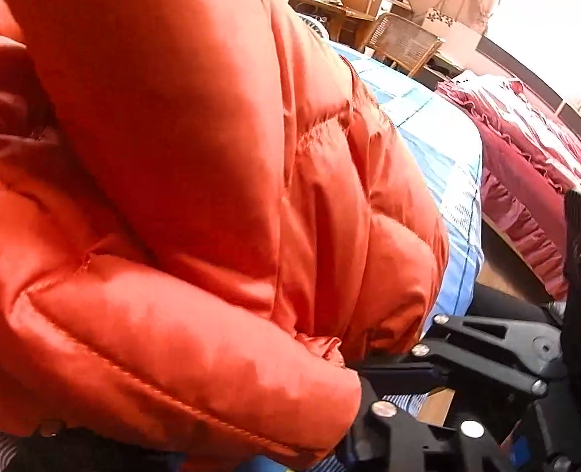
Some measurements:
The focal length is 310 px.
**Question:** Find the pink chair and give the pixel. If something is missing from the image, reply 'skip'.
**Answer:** skip

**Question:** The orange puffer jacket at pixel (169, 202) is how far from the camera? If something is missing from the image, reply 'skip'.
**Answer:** 6.4 cm.

